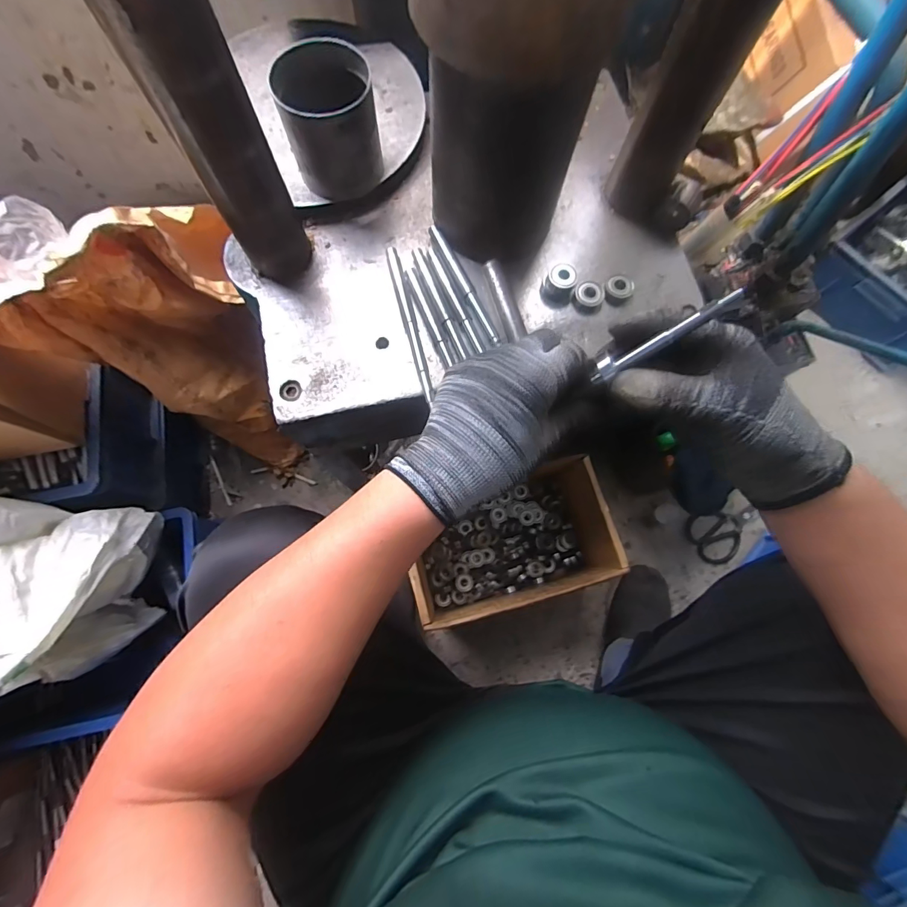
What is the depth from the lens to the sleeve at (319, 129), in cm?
41.6
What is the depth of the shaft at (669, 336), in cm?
28.4
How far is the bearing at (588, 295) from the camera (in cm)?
45.5
